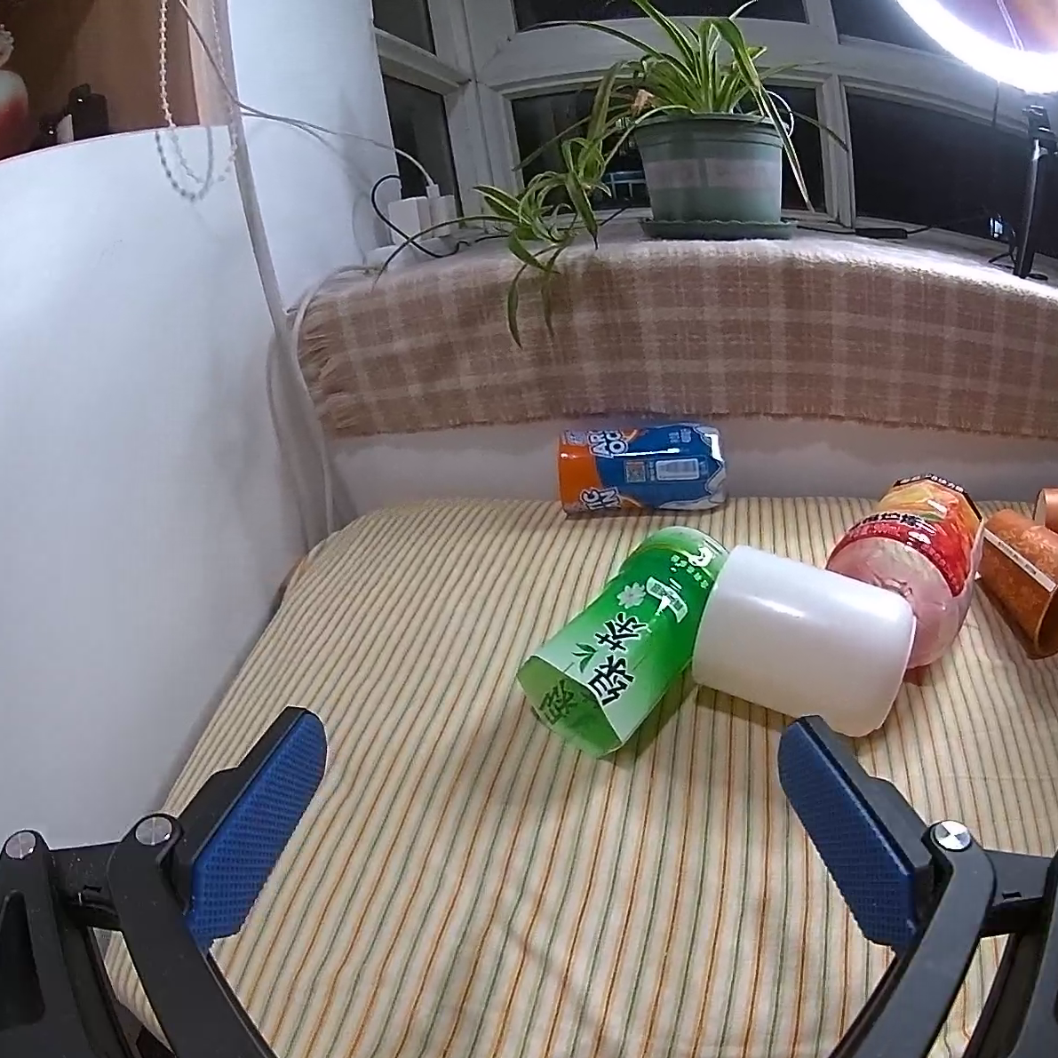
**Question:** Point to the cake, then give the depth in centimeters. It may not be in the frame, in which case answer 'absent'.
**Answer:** absent

**Question:** Where in the image do you see a blue-orange can, and how far from the camera (in centimeters)? It may not be in the frame, in which case answer 'absent'.
**Answer:** x=643, y=472, 38.4cm

**Question:** Find a white cup and give the pixel. It may not be in the frame, in which case answer 'absent'.
**Answer:** x=803, y=640

**Question:** 7.2cm wide hole, the green cup located at x=616, y=640 pass or not
It may not be in the frame, in which case answer 'absent'.
**Answer:** yes

**Question:** Locate a potted plant and estimate the distance from the camera (centimeters). It may not be in the frame, in which case answer 'absent'.
**Answer:** x=705, y=170, 36.0cm

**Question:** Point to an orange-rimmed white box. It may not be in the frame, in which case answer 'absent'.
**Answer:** absent

